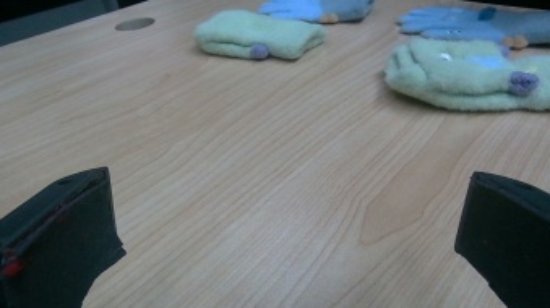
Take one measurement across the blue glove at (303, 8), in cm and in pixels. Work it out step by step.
Physical size ≈ 12.6 cm
Endpoints: (258, 10), (370, 6)
Apparent size = √((370 - 258)² + (10 - 6)²) = 112 px
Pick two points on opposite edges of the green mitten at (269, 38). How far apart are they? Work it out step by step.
Physical size ≈ 11.0 cm
Endpoints: (199, 27), (316, 46)
Apparent size = √((316 - 199)² + (46 - 27)²) = 119 px
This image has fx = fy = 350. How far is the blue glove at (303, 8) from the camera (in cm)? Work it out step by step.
Depth = focal length × physical size / apparent size = 350 × 12.6 / 112 = 39.4 cm
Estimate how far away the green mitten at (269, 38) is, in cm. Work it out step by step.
Depth = focal length × physical size / apparent size = 350 × 11.0 / 119 = 32.4 cm
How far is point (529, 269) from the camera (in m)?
0.070
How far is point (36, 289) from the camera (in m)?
0.062
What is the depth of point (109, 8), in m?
1.596
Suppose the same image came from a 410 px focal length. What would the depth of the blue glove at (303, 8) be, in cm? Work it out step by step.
Depth = focal length × physical size / apparent size = 410 × 12.6 / 112 = 46.1 cm
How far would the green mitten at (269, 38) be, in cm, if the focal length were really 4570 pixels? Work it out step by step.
Depth = focal length × physical size / apparent size = 4570 × 11.0 / 119 = 422.4 cm
